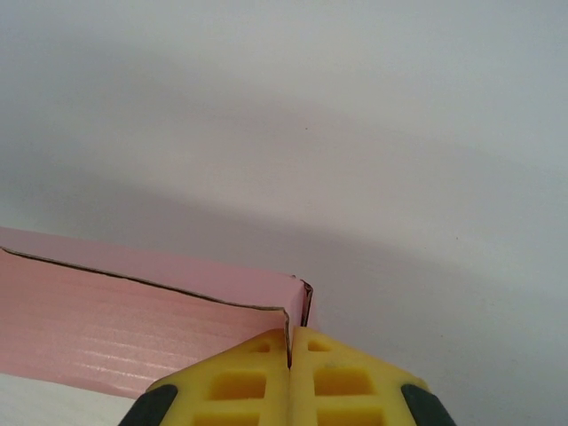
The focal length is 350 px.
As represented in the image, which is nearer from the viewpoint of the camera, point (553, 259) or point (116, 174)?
point (553, 259)

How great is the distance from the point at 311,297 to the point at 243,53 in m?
0.215

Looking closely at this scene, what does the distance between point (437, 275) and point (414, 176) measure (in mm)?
67

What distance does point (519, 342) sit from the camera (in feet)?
0.591

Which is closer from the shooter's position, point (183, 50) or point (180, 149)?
point (180, 149)

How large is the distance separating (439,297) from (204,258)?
14.1 cm

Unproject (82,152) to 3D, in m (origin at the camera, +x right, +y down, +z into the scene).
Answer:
(-0.159, -0.047, 0.268)

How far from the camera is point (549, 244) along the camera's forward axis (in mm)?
200

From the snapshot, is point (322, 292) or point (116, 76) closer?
point (322, 292)

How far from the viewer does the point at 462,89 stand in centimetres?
25.5

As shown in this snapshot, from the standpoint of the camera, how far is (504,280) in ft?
0.638

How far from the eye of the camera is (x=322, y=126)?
254mm

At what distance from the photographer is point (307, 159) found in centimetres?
24.3

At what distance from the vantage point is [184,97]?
0.925 ft

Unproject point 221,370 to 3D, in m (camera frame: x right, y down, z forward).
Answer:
(-0.013, 0.032, 0.070)

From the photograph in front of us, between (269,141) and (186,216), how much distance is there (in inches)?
3.12

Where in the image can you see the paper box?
[132,324]

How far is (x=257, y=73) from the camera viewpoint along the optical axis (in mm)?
285
